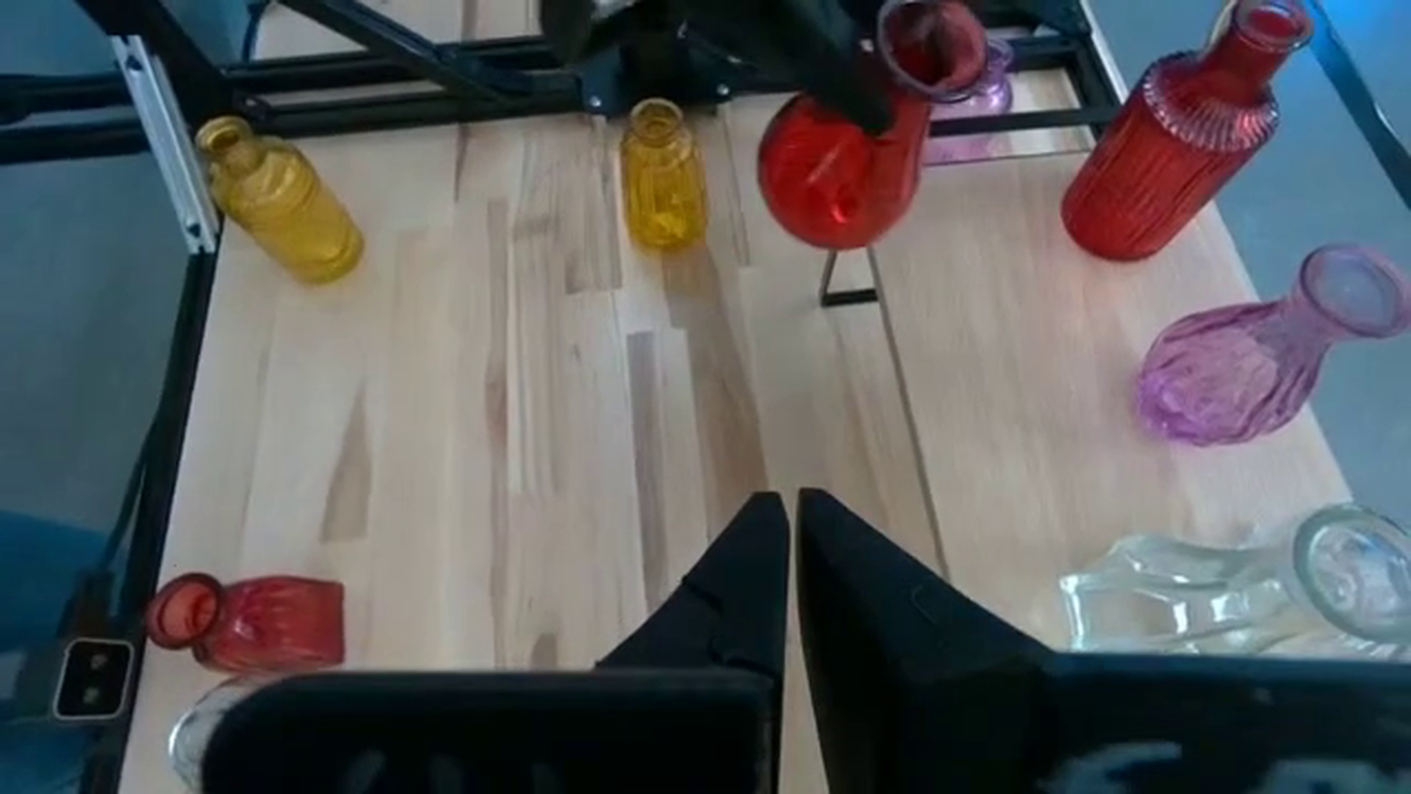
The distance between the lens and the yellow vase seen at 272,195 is 46.9 centimeters.
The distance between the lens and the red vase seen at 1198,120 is 30.4 centimeters.
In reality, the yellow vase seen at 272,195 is 6.1 centimeters wide.
